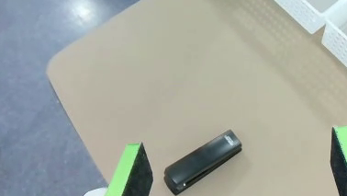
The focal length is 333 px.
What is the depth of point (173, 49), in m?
0.575
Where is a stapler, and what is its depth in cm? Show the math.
Pixel: (202, 161)
Endpoints: (167, 184), (237, 137)
Apparent size = √((237 - 167)² + (184 - 137)²) = 84 px
True size ≈ 11.7 cm
Depth = focal length × true size / apparent size = 333 × 11.7 / 84 = 46.4 cm
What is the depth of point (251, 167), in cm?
47.1
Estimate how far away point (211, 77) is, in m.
0.547
